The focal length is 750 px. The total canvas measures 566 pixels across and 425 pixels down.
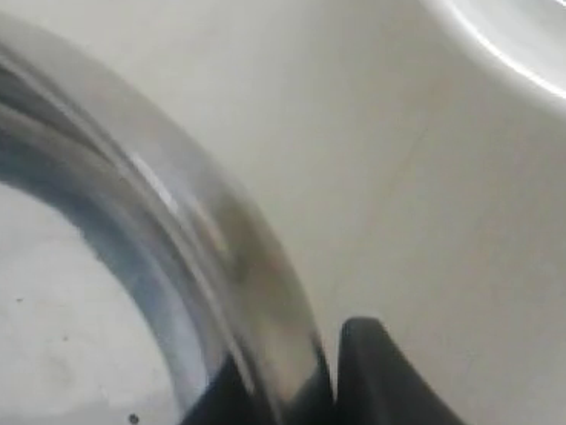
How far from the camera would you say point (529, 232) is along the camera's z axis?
17.7cm

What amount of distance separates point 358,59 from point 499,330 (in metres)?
0.07

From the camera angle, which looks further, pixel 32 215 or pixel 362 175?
pixel 362 175

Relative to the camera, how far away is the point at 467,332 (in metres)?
0.18

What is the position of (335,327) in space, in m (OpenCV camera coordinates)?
(0.013, 0.029, 0.188)

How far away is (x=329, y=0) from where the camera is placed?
0.18 metres

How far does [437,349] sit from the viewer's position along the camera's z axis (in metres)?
0.18

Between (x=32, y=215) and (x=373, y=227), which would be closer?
(x=32, y=215)

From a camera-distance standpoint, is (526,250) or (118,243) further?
(526,250)

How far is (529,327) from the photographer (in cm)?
17.7

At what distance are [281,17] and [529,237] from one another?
0.262ft

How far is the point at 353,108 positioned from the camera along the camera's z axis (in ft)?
0.60

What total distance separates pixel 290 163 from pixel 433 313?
0.167 ft

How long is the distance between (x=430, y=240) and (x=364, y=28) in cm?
5.3

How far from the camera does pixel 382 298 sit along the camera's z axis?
0.18 metres

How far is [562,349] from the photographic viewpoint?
0.18 meters

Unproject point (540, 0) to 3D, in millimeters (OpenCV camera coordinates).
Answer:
(58, -47, 171)
